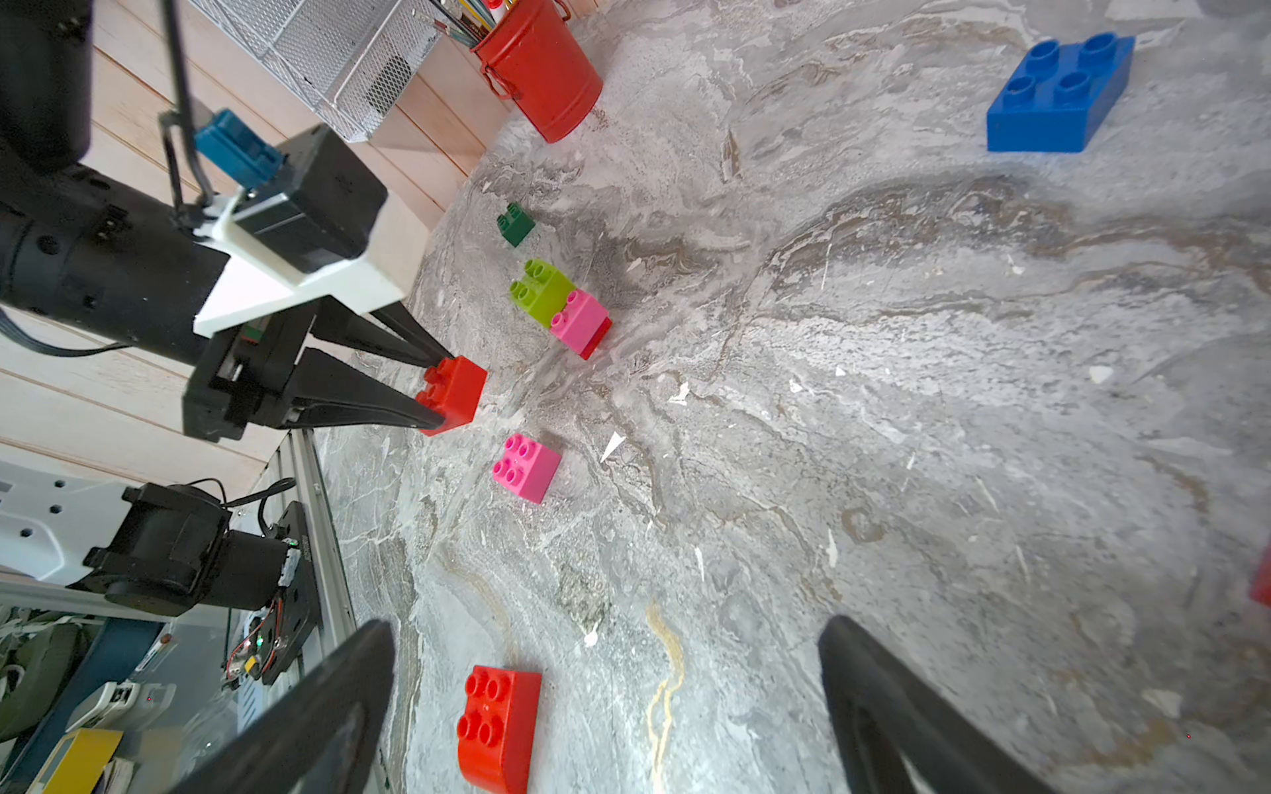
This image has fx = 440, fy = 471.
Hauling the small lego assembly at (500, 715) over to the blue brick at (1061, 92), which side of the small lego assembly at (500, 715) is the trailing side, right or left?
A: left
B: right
A
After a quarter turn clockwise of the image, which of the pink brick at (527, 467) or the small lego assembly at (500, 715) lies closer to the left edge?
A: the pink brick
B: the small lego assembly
B
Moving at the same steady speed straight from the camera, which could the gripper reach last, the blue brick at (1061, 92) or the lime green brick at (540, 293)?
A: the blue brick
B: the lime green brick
B
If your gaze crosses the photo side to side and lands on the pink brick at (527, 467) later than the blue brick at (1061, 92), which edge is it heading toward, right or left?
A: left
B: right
A
